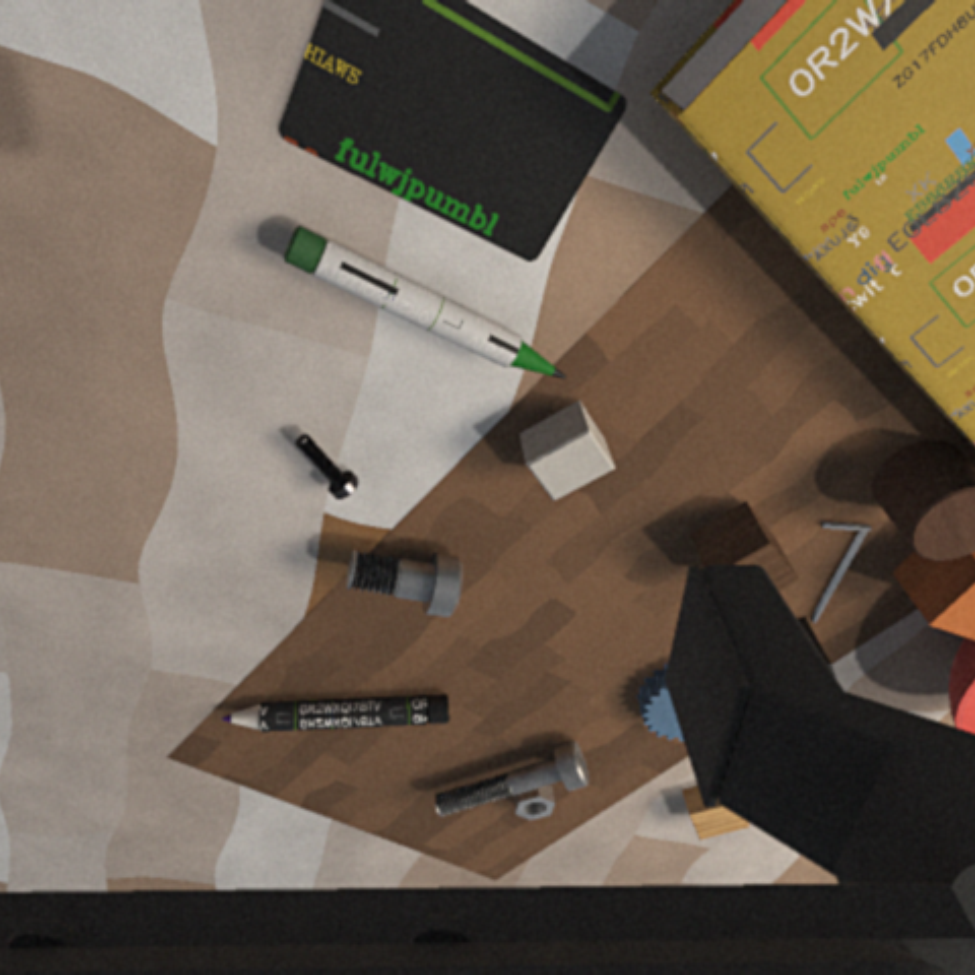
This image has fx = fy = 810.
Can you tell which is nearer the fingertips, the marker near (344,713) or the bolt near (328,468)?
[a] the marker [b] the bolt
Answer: [b] the bolt
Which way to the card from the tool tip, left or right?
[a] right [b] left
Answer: [a] right
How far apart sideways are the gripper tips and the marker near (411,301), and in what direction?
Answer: right 0.8 cm
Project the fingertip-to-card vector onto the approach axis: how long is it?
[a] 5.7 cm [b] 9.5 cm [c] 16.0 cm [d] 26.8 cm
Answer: [c] 16.0 cm
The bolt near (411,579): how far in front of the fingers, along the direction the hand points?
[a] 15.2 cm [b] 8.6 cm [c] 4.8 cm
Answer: [a] 15.2 cm
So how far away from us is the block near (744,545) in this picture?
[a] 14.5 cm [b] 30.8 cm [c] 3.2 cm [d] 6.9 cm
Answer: [b] 30.8 cm
